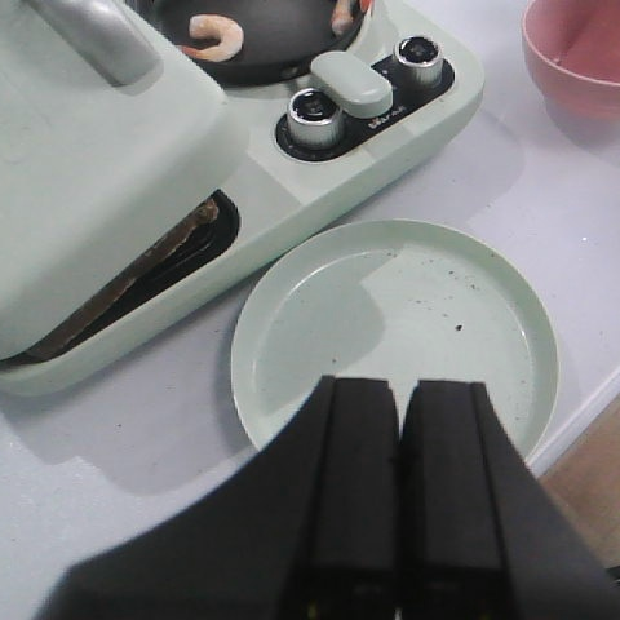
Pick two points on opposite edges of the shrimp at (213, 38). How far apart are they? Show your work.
Actual span ≈ 3.7 cm
Edges: (188, 32), (241, 45)
Span in the image = √((241 - 188)² + (45 - 32)²) = 55 px
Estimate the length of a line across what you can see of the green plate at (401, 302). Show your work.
Actual span ≈ 18.3 cm
Edges: (236, 330), (555, 343)
Span in the image = √((555 - 236)² + (343 - 330)²) = 319 px
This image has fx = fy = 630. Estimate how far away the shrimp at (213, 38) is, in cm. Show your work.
Distance from the camera = focal length · actual span / span in the image = 630 · 3.7 / 55 = 42.4 cm
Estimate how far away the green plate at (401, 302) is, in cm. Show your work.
Distance from the camera = focal length · actual span / span in the image = 630 · 18.3 / 319 = 36.1 cm
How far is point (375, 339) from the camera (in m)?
0.377
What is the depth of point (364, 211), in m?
0.433
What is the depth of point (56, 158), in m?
0.286
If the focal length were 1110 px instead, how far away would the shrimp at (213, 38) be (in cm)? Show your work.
Distance from the camera = focal length · actual span / span in the image = 1110 · 3.7 / 55 = 74.7 cm
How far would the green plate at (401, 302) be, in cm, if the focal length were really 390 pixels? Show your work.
Distance from the camera = focal length · actual span / span in the image = 390 · 18.3 / 319 = 22.4 cm
